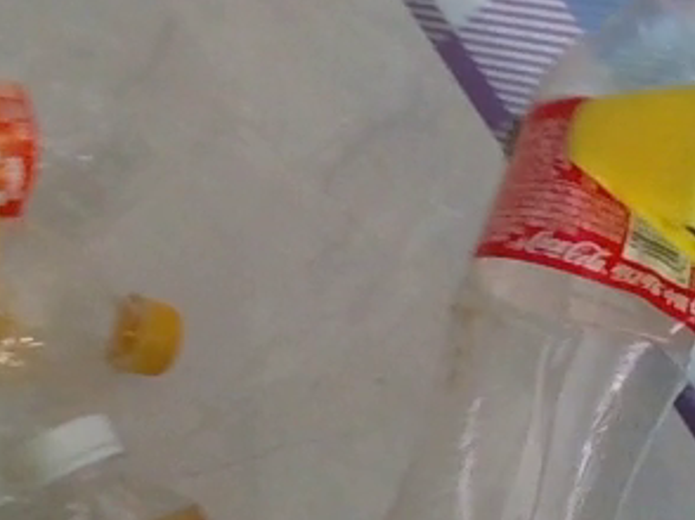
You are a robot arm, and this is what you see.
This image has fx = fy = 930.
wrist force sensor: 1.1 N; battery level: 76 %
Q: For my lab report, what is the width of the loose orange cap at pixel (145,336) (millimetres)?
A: about 26 mm
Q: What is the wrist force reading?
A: The wrist force sensor reads 1.1 N.
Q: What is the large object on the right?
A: It is a clear plastic bottle with a red Coca-Cola label.
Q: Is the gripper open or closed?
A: It can't be told for sure, as the gripper isn't clearly shown in the photo.
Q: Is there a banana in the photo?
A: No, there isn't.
